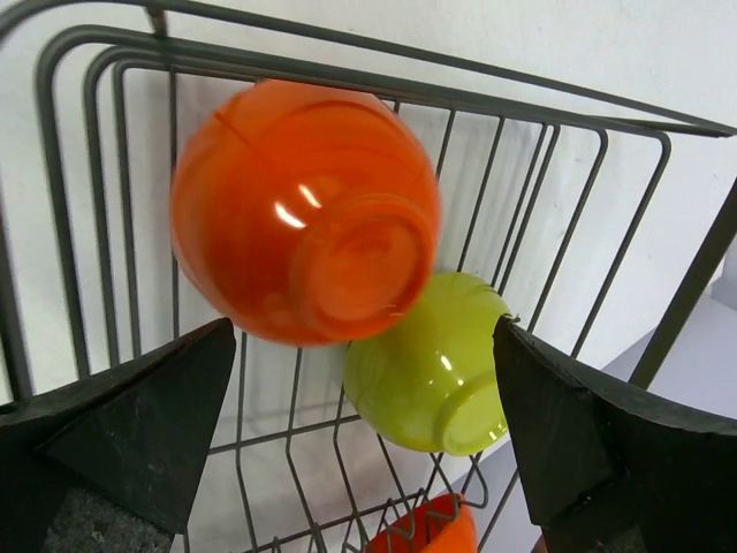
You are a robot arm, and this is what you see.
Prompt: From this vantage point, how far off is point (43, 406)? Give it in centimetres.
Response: 7.8 cm

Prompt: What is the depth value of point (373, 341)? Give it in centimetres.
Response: 23.7 cm

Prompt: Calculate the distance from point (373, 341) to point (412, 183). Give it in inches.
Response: 4.5 in

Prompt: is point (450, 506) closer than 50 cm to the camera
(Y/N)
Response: Y

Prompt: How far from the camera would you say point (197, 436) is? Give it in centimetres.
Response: 12.0 cm

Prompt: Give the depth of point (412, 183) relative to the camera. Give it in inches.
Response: 5.6 in

